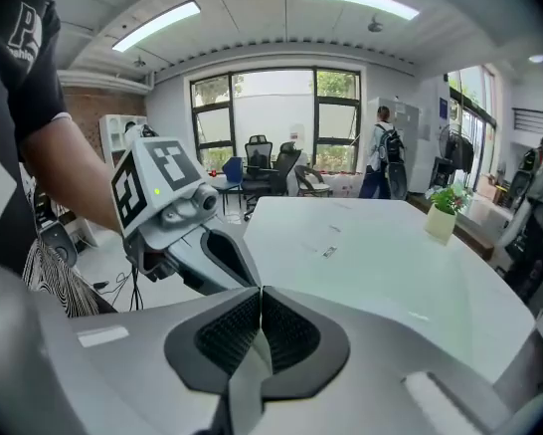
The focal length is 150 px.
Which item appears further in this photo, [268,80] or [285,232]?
[268,80]

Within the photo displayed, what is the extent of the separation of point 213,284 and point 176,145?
0.473 ft

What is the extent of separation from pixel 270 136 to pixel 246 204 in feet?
5.017

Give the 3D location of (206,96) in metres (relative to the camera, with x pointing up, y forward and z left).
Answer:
(2.619, 2.524, 1.380)

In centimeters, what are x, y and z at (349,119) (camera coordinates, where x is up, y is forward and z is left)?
(200.1, 259.4, -163.4)

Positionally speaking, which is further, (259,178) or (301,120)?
(301,120)

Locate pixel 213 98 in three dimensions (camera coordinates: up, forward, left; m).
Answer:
(2.541, 2.542, 1.214)

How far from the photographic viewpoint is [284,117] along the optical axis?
2.679 m

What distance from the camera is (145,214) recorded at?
0.303ft

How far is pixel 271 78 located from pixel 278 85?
22.0 cm

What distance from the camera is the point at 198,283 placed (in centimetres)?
12.3

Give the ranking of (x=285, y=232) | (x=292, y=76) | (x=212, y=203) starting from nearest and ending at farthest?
(x=212, y=203)
(x=285, y=232)
(x=292, y=76)

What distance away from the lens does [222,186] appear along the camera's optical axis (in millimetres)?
2281

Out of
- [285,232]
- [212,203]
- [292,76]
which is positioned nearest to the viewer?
[212,203]

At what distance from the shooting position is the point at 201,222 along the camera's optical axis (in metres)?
0.153

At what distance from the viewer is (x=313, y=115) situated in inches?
102.94

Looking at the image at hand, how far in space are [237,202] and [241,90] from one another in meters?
2.321

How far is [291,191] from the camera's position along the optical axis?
2554 millimetres

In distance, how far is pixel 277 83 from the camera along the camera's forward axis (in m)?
2.361

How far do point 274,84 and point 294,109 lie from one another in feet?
2.189

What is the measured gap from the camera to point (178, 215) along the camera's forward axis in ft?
0.409

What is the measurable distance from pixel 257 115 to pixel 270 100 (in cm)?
41.6
